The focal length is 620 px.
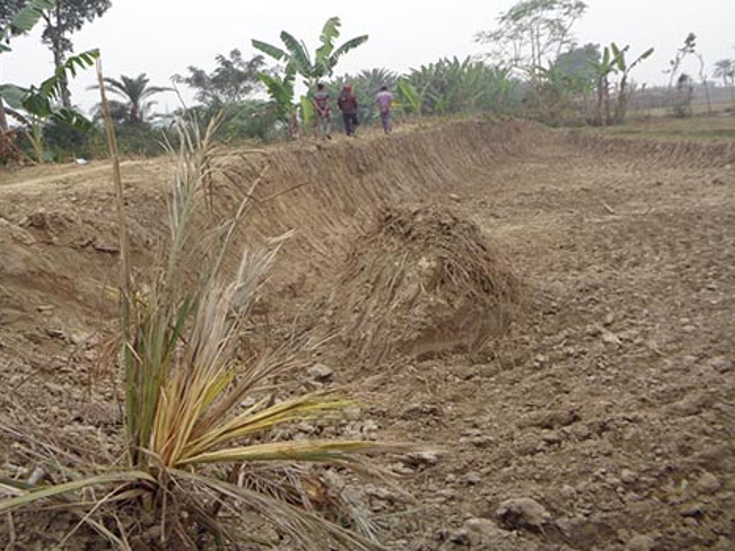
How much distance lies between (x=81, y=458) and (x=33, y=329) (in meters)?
2.27

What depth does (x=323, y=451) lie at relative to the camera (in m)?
1.80

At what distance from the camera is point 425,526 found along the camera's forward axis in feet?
7.84

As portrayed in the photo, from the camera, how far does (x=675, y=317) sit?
15.6 feet

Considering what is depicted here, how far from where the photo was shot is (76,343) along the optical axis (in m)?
3.81

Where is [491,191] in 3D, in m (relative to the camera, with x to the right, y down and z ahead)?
(2.55, -1.74, 12.91)

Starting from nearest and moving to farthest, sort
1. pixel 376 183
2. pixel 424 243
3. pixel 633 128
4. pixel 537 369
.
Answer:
pixel 537 369 < pixel 424 243 < pixel 376 183 < pixel 633 128

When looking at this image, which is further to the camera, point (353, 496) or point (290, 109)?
point (290, 109)

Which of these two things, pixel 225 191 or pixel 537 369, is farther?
pixel 225 191

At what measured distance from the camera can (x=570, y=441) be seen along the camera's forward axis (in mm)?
3110

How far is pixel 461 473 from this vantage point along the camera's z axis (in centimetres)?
292

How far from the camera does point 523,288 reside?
5420 millimetres

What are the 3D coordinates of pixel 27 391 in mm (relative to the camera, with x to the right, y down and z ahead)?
(-1627, 554, 2844)

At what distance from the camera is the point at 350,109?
1231 centimetres

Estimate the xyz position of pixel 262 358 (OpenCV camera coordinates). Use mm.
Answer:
(-371, 290, 2138)

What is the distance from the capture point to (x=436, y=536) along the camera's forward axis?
2.34 m

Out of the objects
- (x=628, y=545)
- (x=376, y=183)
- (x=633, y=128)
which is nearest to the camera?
(x=628, y=545)

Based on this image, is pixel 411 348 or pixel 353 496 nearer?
pixel 353 496

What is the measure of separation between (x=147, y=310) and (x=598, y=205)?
29.7 feet

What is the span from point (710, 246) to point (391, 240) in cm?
346

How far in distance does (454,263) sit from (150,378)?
11.0 ft

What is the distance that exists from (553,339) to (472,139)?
13455 millimetres

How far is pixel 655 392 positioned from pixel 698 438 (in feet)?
1.98
